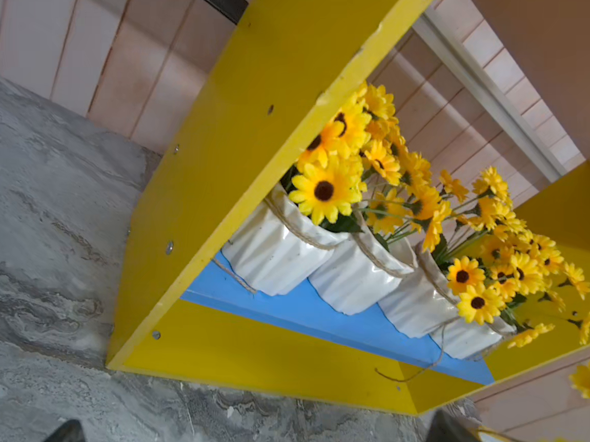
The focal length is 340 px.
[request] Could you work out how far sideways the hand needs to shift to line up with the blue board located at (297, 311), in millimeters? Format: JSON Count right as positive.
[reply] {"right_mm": 37}
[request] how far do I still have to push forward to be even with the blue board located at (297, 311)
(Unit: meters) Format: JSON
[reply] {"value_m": 0.187}
